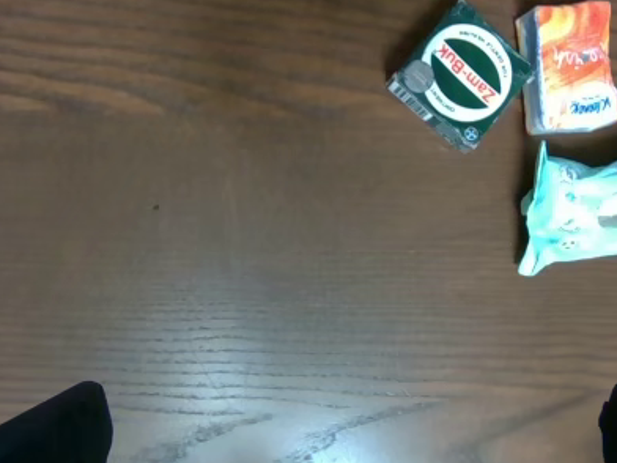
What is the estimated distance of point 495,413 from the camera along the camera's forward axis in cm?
32.9

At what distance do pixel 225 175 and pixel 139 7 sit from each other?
0.107 meters

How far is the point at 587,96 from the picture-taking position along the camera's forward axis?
0.944ft

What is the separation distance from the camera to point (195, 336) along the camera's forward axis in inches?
12.31

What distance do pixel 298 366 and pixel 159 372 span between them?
0.082 m

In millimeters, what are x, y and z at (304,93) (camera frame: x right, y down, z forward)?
(-2, -83, 308)

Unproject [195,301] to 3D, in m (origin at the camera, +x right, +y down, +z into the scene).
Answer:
(-0.066, 0.042, 0.312)

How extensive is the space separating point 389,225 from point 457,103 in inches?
3.29

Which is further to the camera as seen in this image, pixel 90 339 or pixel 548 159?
pixel 90 339

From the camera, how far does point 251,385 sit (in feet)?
1.039

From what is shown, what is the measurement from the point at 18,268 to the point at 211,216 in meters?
0.112

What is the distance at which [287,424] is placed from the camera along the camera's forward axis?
0.320 metres

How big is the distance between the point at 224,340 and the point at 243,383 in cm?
2.9

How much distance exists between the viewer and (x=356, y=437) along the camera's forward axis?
323mm

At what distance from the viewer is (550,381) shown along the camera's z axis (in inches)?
13.01

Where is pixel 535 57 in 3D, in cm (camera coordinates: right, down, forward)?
(13.4, -10.3, 29.0)

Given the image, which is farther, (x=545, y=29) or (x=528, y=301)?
(x=528, y=301)

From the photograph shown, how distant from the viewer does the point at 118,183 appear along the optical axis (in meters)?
0.304

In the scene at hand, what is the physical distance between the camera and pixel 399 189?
31.6cm

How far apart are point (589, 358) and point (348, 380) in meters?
0.166
